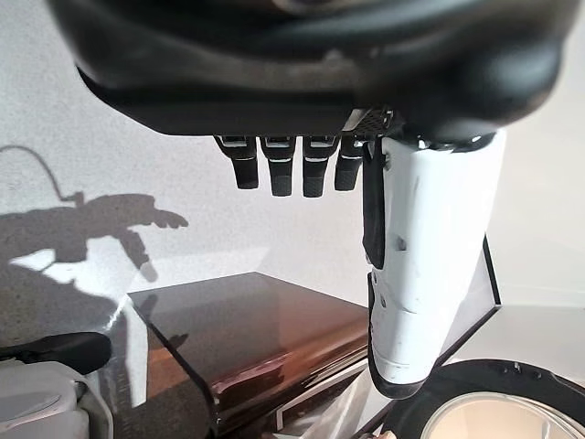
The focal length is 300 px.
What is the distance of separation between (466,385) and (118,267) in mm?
719

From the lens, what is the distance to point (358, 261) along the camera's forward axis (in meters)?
1.054

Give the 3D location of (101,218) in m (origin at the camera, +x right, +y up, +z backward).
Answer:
(-0.376, -0.002, -0.556)

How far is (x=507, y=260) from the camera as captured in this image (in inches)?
66.72

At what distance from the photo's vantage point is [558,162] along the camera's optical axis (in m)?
1.431

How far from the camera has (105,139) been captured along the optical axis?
1.889 ft

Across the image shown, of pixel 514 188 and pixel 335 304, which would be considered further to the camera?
pixel 514 188

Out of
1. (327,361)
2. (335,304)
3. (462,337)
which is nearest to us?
(327,361)

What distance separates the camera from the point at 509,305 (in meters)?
1.707

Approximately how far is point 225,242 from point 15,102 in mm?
456

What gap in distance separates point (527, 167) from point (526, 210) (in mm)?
231

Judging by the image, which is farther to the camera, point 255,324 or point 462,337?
point 462,337

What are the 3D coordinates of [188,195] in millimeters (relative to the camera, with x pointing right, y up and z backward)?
(-254, 49, -671)

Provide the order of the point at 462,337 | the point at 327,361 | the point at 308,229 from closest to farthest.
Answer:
the point at 327,361, the point at 308,229, the point at 462,337

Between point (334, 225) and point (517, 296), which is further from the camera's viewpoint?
point (517, 296)

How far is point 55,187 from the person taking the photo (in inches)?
20.31

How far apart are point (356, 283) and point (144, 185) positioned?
0.734 metres

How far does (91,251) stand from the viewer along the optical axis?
1.772 ft

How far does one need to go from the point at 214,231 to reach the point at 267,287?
19.6 cm

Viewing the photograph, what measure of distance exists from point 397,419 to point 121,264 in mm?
641

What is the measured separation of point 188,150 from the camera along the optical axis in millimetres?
681

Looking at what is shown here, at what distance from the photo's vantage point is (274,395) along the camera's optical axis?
0.312 metres

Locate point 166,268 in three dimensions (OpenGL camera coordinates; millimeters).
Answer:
(-282, -109, -624)
